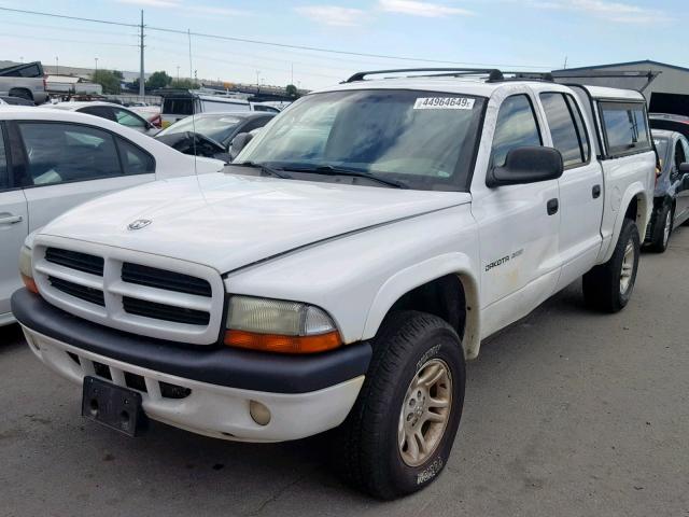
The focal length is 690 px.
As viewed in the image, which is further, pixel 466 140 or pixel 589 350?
pixel 589 350

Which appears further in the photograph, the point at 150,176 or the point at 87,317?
the point at 150,176

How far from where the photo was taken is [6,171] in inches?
179

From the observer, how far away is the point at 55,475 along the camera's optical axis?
3113mm

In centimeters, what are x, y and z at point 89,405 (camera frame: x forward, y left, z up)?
(277, 103, -59)

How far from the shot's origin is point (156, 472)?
10.4ft

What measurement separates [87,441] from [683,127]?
10902mm

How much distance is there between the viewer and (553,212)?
4082mm

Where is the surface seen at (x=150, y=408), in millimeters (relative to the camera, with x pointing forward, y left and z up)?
(2598, 736, -569)

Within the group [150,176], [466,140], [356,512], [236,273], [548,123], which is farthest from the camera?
[150,176]

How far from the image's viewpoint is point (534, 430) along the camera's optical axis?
370 centimetres

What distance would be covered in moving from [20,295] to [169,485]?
3.64 feet

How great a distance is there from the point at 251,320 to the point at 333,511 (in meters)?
1.02

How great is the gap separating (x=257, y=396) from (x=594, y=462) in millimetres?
1896

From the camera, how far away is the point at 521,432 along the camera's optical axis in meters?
3.67

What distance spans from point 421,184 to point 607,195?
2.20 meters

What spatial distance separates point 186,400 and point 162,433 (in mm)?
1129

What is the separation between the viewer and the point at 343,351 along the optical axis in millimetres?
2486

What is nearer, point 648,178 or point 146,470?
point 146,470

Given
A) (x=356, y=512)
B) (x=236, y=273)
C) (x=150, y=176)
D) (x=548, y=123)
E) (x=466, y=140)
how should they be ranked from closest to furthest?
(x=236, y=273)
(x=356, y=512)
(x=466, y=140)
(x=548, y=123)
(x=150, y=176)

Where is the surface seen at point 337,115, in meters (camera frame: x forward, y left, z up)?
(3.99, 0.04, 0.83)

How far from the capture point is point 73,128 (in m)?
4.98

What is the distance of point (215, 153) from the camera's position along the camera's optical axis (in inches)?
323
